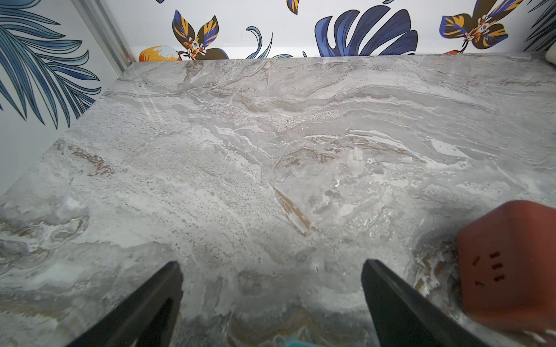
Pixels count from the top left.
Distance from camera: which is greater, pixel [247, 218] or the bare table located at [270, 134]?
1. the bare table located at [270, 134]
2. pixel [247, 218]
1
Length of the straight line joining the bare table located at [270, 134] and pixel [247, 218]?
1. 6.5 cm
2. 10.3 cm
2
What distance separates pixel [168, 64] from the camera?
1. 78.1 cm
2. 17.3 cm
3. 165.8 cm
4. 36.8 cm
4
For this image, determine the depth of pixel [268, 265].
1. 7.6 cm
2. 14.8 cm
2
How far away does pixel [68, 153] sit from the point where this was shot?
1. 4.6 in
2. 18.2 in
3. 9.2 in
3
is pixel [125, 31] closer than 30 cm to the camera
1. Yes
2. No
2
